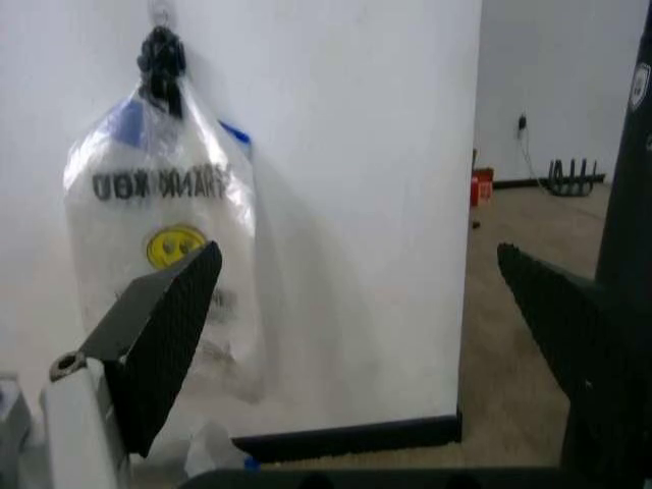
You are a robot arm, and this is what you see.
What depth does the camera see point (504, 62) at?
I'd estimate 247.6 cm.
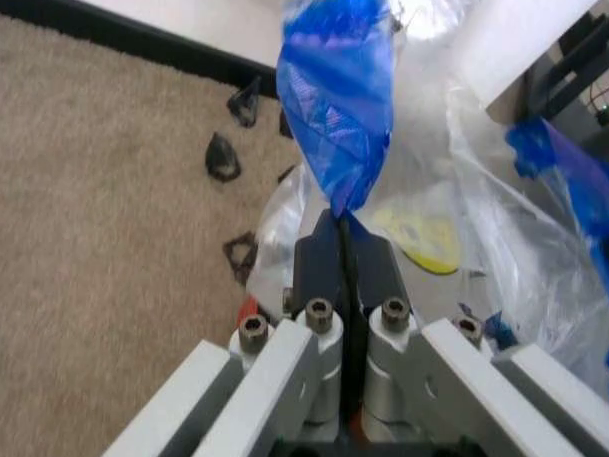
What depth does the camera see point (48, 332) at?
I'd estimate 35.8 cm.
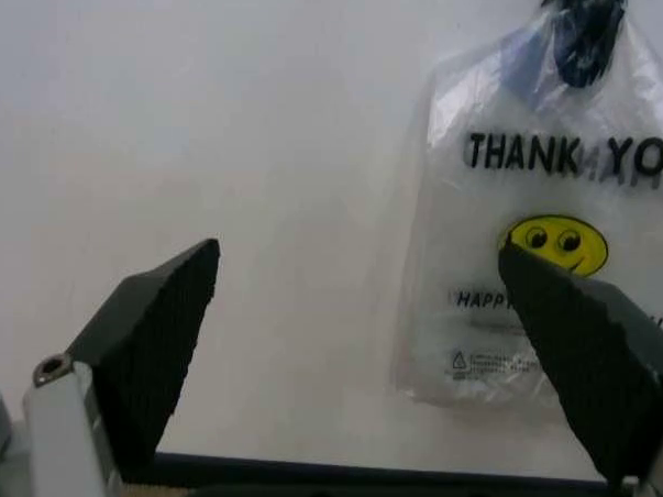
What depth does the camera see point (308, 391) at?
I'd estimate 54.3 cm.
